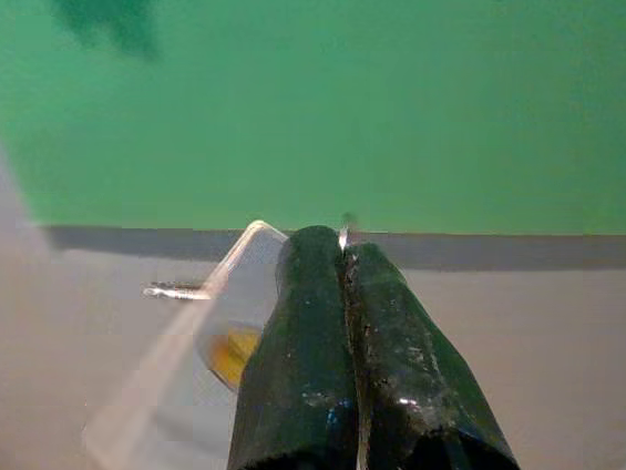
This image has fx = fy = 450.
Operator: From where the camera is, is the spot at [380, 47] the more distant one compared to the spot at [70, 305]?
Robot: No.
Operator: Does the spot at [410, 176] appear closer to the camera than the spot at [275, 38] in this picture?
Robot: No.
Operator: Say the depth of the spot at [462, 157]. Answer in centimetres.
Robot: That's 28.7 centimetres.
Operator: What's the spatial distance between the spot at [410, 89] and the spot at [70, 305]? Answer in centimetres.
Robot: Looks like 34.0 centimetres.
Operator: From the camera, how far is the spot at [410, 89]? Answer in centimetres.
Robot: 26.7 centimetres, roughly.
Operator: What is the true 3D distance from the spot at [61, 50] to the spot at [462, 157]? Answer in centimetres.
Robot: Estimated: 25.5 centimetres.
